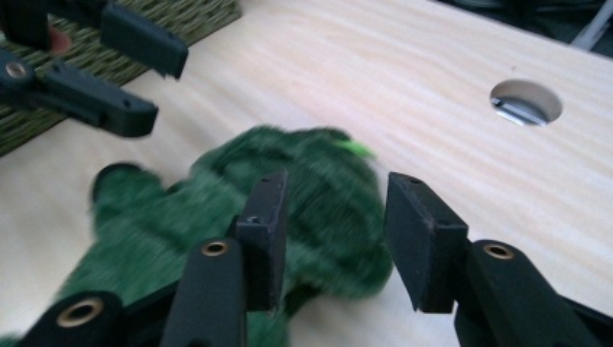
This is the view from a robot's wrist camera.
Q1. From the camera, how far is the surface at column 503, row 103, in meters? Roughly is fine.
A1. 0.25

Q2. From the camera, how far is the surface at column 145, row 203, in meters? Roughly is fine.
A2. 0.17

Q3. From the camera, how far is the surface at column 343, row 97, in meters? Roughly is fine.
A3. 0.26

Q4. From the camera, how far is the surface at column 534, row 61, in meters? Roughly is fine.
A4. 0.26

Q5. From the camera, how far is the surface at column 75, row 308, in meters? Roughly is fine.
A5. 0.05

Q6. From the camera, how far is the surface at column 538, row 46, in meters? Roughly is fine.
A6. 0.27

